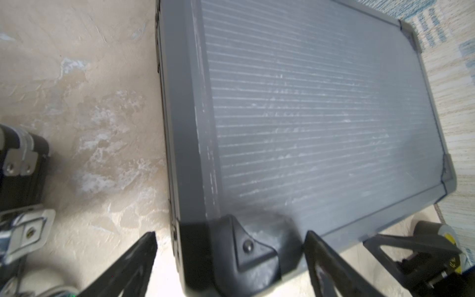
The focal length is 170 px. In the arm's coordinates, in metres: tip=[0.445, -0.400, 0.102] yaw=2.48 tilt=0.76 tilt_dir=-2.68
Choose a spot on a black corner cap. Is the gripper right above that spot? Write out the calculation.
Black corner cap: pixel (247, 247)
Spot straight below the gripper: (229, 238)
Offset right in the picture ≈ -0.001 m
Offset up in the picture ≈ 0.003 m
Picture right, in the arm's axes = (cos(yaw), sin(yaw)) = (cos(2.48), sin(2.48)) = (-0.789, 0.614)
Picture up, in the arm's axes = (-sin(yaw), cos(yaw)) = (-0.614, -0.789)
Move = offset right × picture right + offset up × picture up = -0.001 × (-0.789, 0.614) + 0.003 × (-0.614, -0.789) = (-0.001, -0.003) m
Target = tip + move = (0.445, -0.400) + (-0.001, -0.003) = (0.444, -0.403) m
Distance to move = √((-0.001)² + (-0.003)²) = 0.003 m
Lined up (within 0.02 m)? 0.003 < 0.02, so yes
